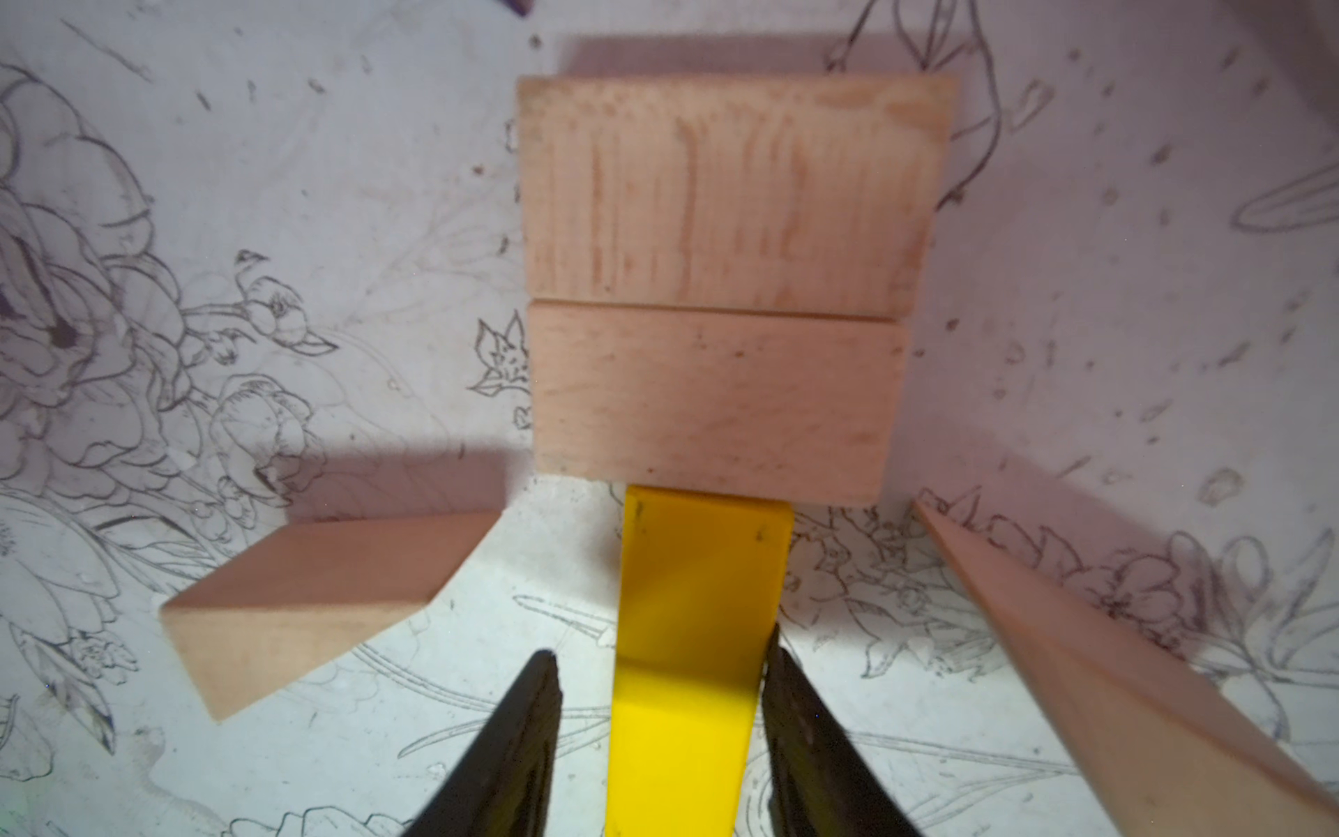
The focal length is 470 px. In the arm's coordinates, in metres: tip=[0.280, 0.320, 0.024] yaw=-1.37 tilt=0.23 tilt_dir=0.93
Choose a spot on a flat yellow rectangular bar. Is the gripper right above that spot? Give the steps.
Flat yellow rectangular bar: pixel (694, 616)
Spot straight below the gripper: (662, 678)
Offset right in the picture ≈ 0.006 m
Offset up in the picture ≈ 0.016 m
Picture right, in the arm's axes = (cos(yaw), sin(yaw)) = (cos(-1.37), sin(-1.37)) = (0.199, -0.980)
Picture up, in the arm's axes = (-sin(yaw), cos(yaw)) = (0.980, 0.199)
Move = offset right · picture right + offset up · picture up = 0.006 · (0.199, -0.980) + 0.016 · (0.980, 0.199) = (0.017, -0.003) m
Target = tip + move = (0.280, 0.320) + (0.017, -0.003) = (0.297, 0.317) m
Distance to move = √(0.017² + (-0.003)²) = 0.017 m
Lined up (within 0.02 m)? 0.017 < 0.02, so yes
